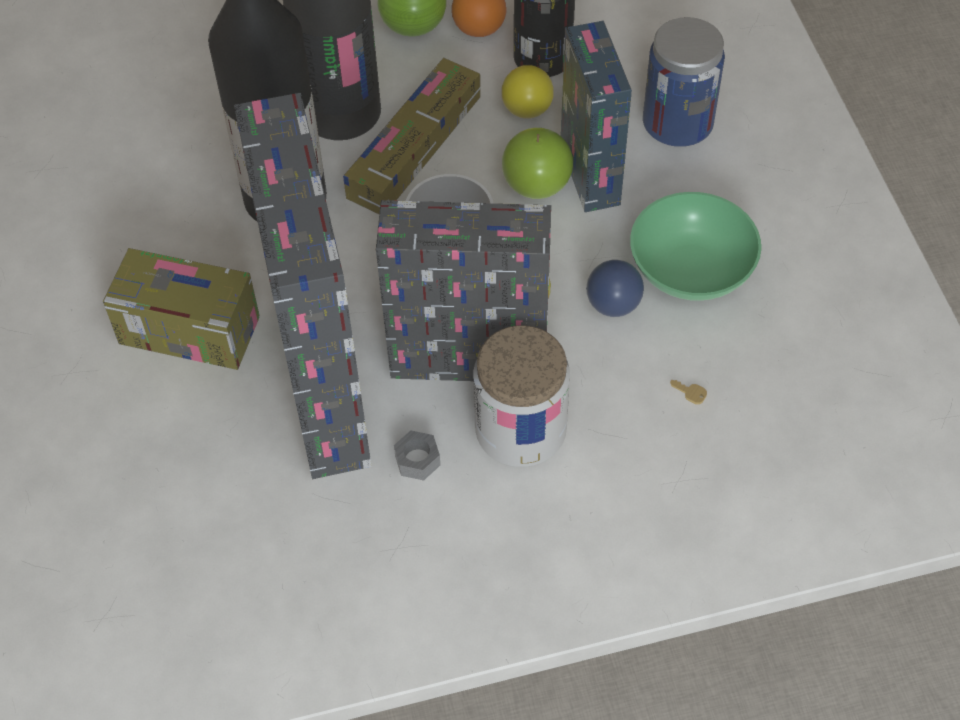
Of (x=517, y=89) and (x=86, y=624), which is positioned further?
(x=517, y=89)

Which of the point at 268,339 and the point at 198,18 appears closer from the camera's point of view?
the point at 268,339

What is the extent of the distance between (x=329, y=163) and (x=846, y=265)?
55.2cm

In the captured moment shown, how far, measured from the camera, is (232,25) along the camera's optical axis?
140.9 centimetres

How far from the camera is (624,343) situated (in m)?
1.535

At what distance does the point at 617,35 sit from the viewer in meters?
1.765

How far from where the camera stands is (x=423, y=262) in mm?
1355

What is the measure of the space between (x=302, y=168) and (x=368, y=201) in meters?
0.352

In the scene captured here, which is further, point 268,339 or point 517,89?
point 517,89

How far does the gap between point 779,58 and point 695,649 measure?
0.974 metres

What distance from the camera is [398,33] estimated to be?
5.742 ft

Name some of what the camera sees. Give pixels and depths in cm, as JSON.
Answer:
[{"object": "jar", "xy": [521, 395], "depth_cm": 136.3}]

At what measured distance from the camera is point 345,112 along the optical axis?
5.413 feet

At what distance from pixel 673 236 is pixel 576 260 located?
0.103 m

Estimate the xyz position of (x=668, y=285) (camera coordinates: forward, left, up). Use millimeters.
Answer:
(1565, -189, 75)

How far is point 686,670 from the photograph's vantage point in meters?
2.320

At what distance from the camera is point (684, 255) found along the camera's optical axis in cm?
158.8

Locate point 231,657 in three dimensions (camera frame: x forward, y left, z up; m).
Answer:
(1.360, 0.217, -0.260)
